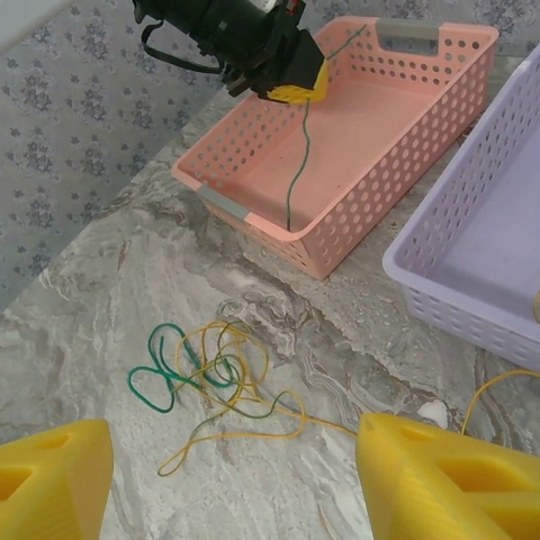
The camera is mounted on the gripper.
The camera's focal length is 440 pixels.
> How far left or right of the fingertips is the lilac basket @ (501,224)? Use a full sentence.
I need to move sideways to line up with the lilac basket, and the move is 23.9 cm to the right.
> How far must I push the gripper forward so the fingertips line up with the lilac basket? Use a full sentence.
The approach depth from the fingertips to the lilac basket is about 29.2 cm.
